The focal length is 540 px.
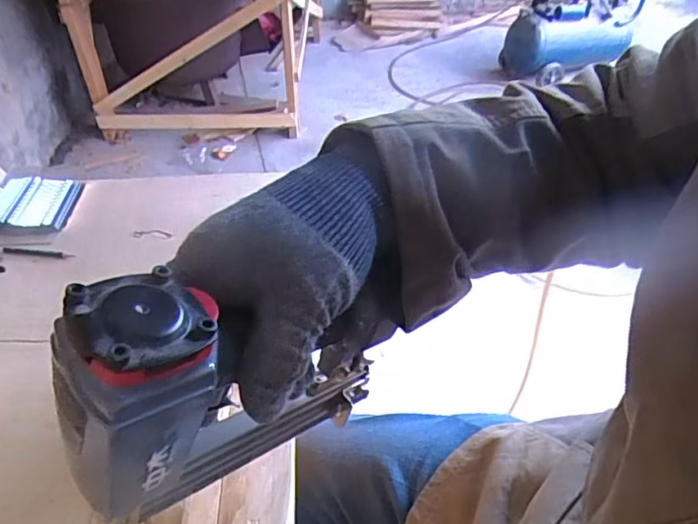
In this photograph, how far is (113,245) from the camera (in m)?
0.707

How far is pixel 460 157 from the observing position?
29.6 cm

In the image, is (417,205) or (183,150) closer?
(417,205)

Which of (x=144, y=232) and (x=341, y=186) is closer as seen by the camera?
(x=341, y=186)

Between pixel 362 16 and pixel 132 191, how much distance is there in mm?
1878

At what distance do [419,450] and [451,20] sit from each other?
233.2 cm

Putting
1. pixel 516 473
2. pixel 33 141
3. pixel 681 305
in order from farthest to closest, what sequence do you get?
pixel 33 141, pixel 516 473, pixel 681 305

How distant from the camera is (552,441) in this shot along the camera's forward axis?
19.25 inches

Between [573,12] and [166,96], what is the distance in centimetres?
156.6

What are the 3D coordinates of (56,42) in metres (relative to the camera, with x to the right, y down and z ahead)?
(-0.962, -0.720, 1.744)

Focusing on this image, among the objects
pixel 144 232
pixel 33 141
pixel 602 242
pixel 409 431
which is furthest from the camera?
pixel 33 141

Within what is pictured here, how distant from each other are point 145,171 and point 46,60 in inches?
19.01

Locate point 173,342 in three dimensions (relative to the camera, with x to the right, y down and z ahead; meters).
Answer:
(-0.068, 0.031, 0.203)

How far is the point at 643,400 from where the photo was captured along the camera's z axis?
0.727 ft

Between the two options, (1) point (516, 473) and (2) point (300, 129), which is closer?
(1) point (516, 473)

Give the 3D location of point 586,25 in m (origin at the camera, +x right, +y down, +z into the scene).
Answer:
(0.911, -0.909, 2.230)

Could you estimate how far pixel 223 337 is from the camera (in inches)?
10.06

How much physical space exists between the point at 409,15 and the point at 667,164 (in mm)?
2282

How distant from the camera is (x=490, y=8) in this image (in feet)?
8.568

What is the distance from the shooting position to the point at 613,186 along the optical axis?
12.73 inches

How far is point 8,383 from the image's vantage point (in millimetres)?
540

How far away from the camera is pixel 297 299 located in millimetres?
248

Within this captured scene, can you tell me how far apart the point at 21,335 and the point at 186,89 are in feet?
5.057
